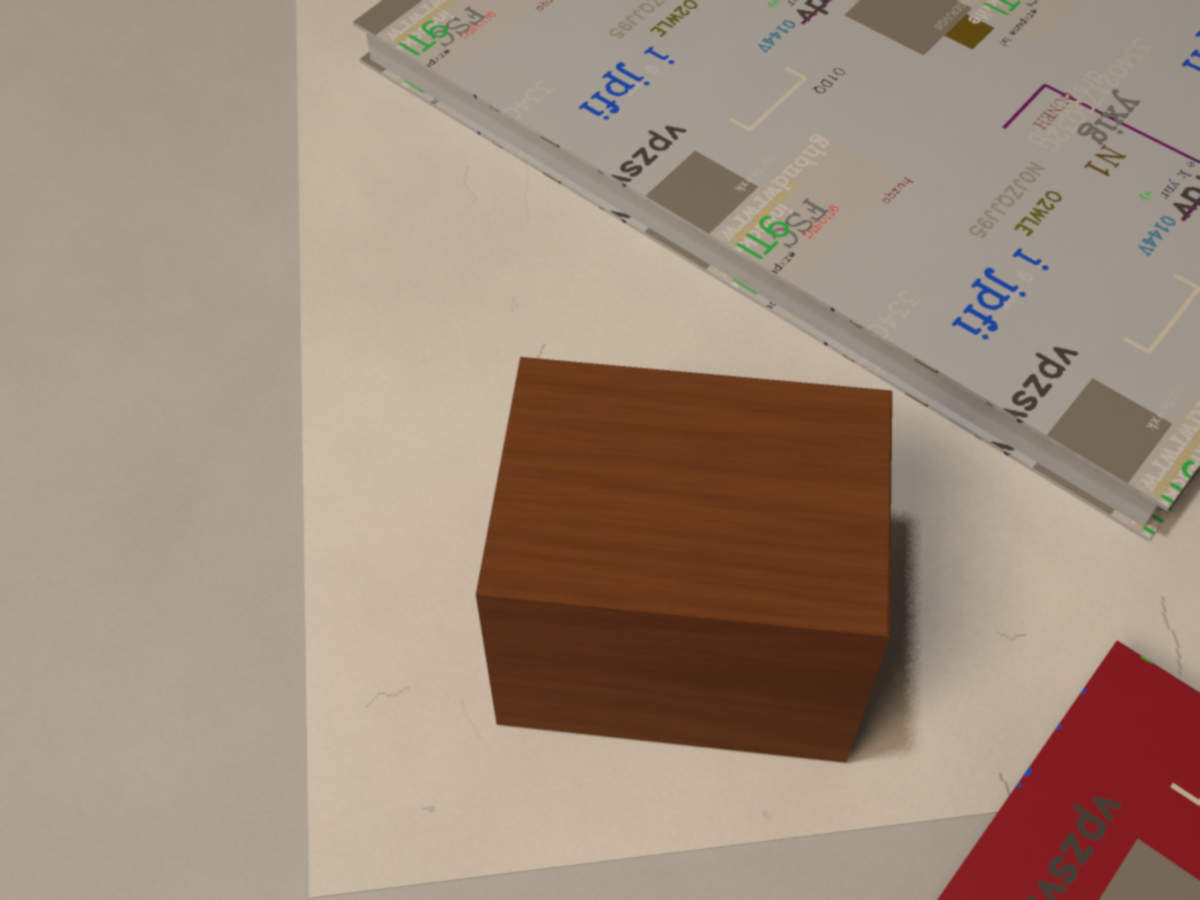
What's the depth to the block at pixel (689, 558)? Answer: Around 207 millimeters.
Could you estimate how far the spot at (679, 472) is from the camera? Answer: Around 215 millimeters.
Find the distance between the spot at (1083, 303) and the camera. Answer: Around 276 millimeters.
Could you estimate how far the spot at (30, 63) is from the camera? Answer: Around 332 millimeters.
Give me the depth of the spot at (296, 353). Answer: Around 286 millimeters.
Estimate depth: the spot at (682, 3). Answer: Around 324 millimeters.
